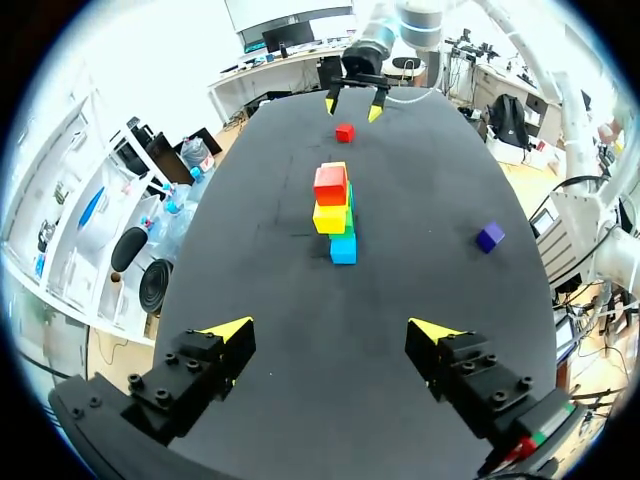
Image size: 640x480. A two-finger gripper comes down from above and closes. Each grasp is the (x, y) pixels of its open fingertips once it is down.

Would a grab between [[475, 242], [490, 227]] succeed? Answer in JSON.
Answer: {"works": true}

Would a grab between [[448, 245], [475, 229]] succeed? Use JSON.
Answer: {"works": false, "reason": "slips"}

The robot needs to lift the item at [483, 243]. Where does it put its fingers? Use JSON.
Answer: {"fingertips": [[477, 225], [500, 255]]}

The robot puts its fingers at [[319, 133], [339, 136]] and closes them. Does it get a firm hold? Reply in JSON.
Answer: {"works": false, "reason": "finger_hits_object"}

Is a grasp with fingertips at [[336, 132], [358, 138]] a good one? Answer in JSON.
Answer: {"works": true}

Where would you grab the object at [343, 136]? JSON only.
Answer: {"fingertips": [[328, 137], [363, 138]]}

